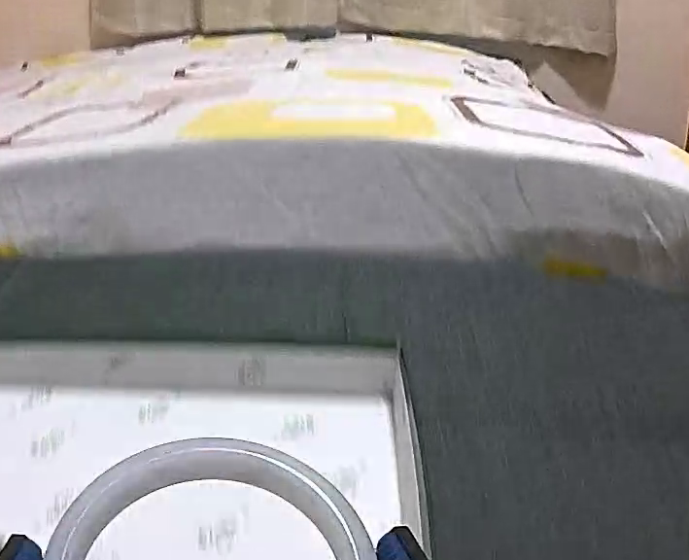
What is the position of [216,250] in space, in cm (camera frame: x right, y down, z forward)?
(-11.4, -2.8, 52.7)

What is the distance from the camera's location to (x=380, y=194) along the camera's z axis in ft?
1.703

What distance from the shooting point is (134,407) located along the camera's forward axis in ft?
0.961

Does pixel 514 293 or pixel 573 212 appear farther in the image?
pixel 573 212

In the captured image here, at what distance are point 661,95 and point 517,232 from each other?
1755 millimetres

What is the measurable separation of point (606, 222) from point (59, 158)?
1.706 feet

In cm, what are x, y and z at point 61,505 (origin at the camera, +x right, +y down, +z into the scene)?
(-12.4, 9.9, 23.0)

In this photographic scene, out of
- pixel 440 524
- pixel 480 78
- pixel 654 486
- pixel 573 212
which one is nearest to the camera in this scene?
pixel 440 524

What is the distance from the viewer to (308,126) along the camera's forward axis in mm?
556

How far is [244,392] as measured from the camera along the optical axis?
1.003ft

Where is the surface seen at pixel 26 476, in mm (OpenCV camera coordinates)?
(-149, 91, 242)

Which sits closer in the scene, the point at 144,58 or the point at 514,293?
the point at 514,293

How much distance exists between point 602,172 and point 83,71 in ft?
3.964

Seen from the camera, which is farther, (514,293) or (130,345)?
(514,293)

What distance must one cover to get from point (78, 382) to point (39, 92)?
982 millimetres

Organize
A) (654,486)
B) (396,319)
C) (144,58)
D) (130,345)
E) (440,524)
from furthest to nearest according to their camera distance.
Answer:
(144,58), (396,319), (130,345), (654,486), (440,524)

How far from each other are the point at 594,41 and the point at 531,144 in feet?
4.877

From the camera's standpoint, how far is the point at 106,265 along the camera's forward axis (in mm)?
496

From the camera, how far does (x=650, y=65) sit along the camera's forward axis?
1.779 metres

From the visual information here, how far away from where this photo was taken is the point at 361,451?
27.2cm

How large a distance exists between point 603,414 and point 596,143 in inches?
15.38

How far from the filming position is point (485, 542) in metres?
0.229

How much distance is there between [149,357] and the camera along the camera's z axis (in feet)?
0.979
